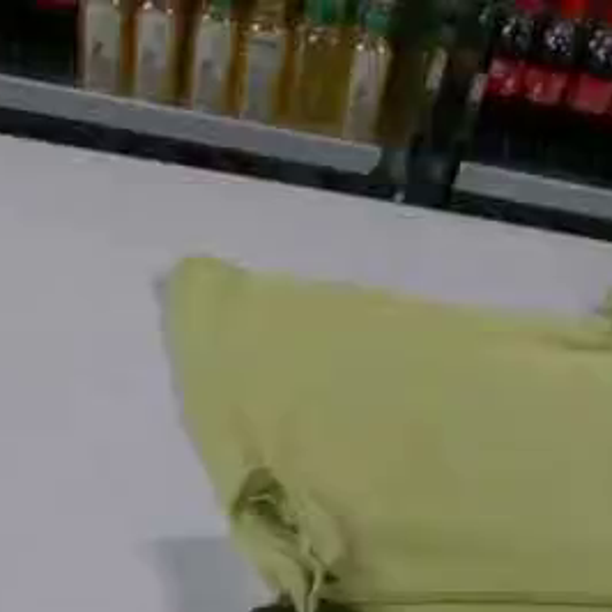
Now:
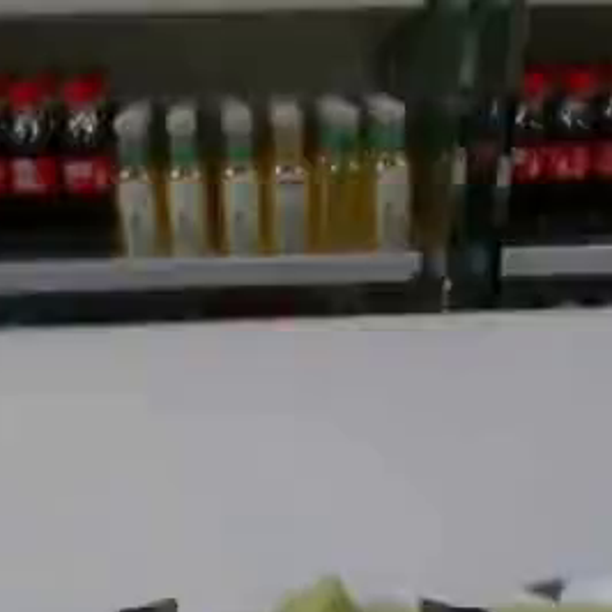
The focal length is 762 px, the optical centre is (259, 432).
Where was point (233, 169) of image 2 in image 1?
[210, 14]
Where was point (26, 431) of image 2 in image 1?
out of view
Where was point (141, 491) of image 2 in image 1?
[70, 303]
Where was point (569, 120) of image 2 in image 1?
[553, 44]
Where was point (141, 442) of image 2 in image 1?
[76, 260]
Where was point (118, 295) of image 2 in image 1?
[66, 128]
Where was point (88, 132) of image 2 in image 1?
out of view
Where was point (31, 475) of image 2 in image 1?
out of view
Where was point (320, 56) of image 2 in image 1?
out of view
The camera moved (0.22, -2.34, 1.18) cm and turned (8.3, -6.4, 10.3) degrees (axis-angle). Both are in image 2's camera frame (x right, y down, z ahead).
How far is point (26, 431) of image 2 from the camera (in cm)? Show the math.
Match in image 1: out of view, so can't triangulate
Depth ≈ 43.6 cm
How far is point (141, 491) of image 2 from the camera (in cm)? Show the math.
Match in image 1: (70, 303)
Lens distortion: small
Without the rotation = (70, 303) rotated by (-8.3, 6.4, -10.3) degrees = (150, 443)
Disparity in y = 443 − 491 = -48 px
Pixels from centre = 443 − 432 = 11 px
Depth = (focal length × move down − pixels from centre × move ahead) / disparity = (762 × (-2.34) − 11 × 1.18) / (-48) = (-1783.08 − 12.98) / (-48) = -1796.06 / (-48) = 37.4 cm
